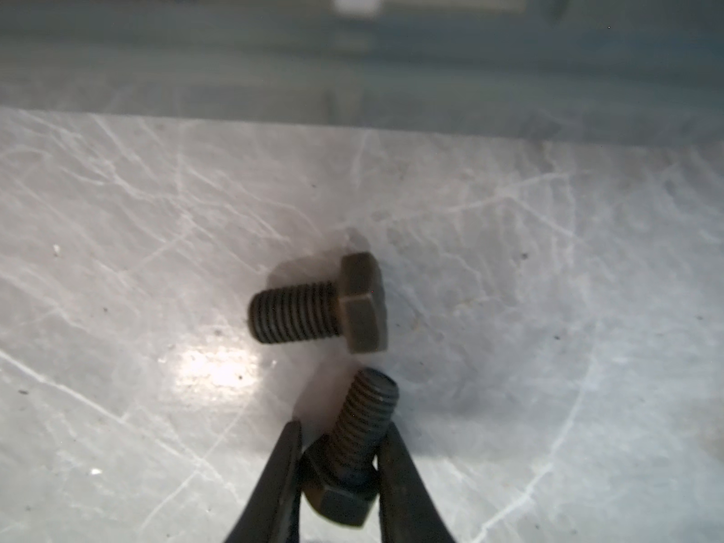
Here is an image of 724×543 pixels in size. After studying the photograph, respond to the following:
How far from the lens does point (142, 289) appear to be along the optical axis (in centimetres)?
8.2

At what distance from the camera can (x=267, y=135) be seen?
7.4 centimetres

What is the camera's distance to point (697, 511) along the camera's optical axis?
0.12m

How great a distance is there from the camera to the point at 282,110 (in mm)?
72

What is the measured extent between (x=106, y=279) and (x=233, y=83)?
0.06 metres

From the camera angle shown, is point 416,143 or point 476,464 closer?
point 416,143

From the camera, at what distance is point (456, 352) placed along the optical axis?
0.09 m

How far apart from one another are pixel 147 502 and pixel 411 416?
93 millimetres

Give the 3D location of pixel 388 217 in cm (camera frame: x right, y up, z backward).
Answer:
(0.7, 1.4, -8.2)

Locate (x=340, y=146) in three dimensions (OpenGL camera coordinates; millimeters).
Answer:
(-6, 30, -76)

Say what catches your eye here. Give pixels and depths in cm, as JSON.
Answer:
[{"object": "short black bolt", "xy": [363, 422], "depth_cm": 8.6}]

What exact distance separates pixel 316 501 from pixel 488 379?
6.0 centimetres

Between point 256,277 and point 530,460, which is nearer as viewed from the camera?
point 256,277

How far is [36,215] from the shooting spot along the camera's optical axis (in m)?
0.07

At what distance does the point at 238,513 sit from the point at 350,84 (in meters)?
0.13

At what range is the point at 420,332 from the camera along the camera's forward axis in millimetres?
91

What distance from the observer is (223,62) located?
68mm
